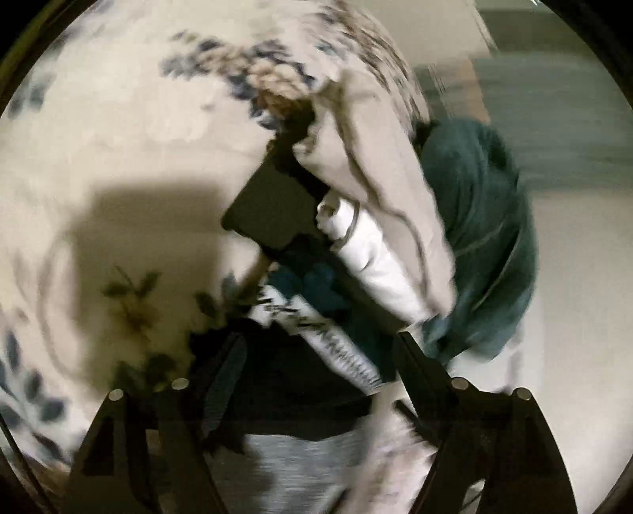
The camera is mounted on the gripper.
<question>Using depth, how far is pixel column 249, row 285 from pixel column 190, row 362?</question>
<answer>8.7 centimeters</answer>
<question>Using depth, how far is pixel column 127, row 188 from pixel column 480, row 278?</question>
<answer>80.7 centimeters</answer>
<question>Using depth, how far is pixel column 223, row 314 from pixel column 186, row 341?</question>
<answer>4.0 centimeters</answer>
<question>Pixel column 186, row 341 is it farther from camera than pixel column 223, row 314? Return a boolean.</question>
<answer>false</answer>
<question>Estimate the camera's range to pixel column 480, row 278.</question>
<answer>62.3 centimeters</answer>
<question>Tell me how far into the scene pixel column 127, row 188 sits, measured from the camera.</question>
<answer>12.8 centimeters</answer>
